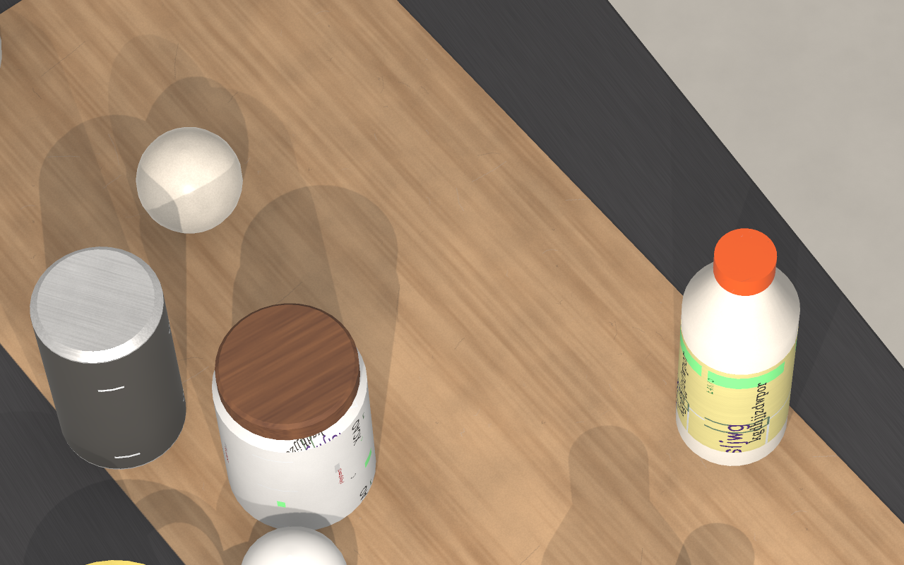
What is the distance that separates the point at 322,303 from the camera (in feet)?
5.91

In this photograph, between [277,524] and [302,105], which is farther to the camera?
[302,105]

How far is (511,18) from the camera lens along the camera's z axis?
1892mm

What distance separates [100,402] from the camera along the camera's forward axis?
1.69 meters

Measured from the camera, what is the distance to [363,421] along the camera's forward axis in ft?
5.50

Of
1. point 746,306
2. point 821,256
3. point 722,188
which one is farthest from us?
point 821,256

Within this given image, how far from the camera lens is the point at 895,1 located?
9.755 ft

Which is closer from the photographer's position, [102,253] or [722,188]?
[102,253]

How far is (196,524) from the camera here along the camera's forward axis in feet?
5.70

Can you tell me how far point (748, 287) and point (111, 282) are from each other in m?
0.31

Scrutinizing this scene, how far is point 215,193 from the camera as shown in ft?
5.86

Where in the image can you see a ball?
(189,180)

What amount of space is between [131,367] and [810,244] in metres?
1.27

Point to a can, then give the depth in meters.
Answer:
[109, 357], 1.652 meters

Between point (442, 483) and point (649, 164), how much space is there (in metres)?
0.22

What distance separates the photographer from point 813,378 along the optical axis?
1772mm

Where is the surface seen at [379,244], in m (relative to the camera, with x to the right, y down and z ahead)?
(-0.039, -0.020, 1.818)

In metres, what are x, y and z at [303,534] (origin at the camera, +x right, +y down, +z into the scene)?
(-0.074, 0.125, 1.677)

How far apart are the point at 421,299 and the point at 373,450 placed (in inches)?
4.34
